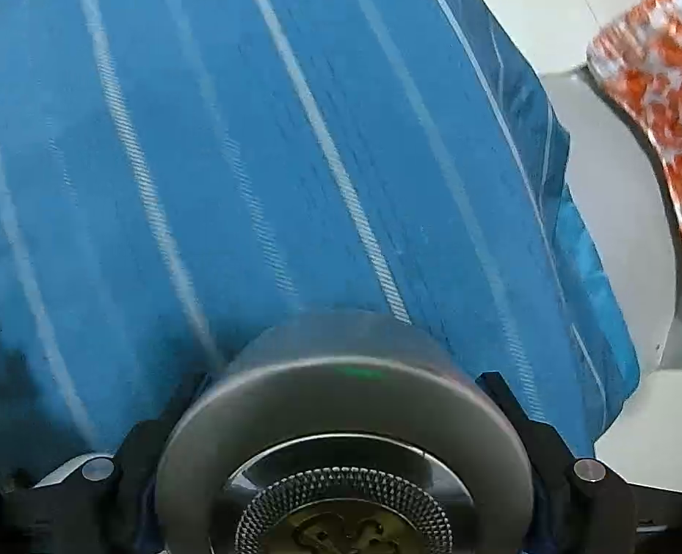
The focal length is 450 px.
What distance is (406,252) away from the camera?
14.8 centimetres

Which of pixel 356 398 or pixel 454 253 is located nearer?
pixel 356 398

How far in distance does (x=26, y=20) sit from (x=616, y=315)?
563mm

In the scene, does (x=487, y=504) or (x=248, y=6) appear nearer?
(x=487, y=504)

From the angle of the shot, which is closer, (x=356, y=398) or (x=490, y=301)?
(x=356, y=398)

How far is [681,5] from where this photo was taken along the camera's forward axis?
0.864ft

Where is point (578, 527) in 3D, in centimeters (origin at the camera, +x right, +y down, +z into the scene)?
(4.2, 4.5, 6.4)

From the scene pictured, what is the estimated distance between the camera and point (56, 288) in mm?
147

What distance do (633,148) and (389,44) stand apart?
0.45m

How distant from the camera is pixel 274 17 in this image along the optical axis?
0.470 feet

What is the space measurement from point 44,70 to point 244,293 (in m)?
0.13

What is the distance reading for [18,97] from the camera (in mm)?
143

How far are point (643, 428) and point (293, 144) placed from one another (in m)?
0.96

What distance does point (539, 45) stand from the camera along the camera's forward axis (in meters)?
0.84

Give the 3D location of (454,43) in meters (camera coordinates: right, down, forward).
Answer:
(0.041, -0.085, 0.146)

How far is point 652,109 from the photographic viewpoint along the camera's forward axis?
378 mm

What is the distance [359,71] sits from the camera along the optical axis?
0.14m

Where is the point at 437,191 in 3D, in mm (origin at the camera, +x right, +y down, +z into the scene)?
(32, -28, 147)

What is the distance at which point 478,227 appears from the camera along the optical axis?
0.15m

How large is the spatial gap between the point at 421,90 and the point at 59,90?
5.49 inches

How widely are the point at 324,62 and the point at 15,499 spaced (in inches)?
6.07
